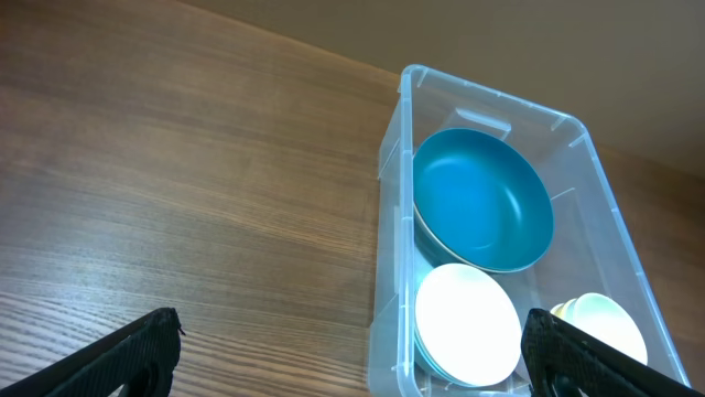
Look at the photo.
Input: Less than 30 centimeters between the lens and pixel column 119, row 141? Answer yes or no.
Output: no
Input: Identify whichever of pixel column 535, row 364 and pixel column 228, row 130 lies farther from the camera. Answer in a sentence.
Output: It's pixel column 228, row 130.
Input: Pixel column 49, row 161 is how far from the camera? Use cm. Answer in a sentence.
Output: That's 38.8 centimeters.
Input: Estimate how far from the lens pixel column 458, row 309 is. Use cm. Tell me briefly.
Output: 36.0 centimeters or so.
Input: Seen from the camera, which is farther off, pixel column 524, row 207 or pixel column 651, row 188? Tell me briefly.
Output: Pixel column 651, row 188, I'd say.
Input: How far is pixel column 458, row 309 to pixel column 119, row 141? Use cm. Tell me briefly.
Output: Best guess: 43.1 centimeters.
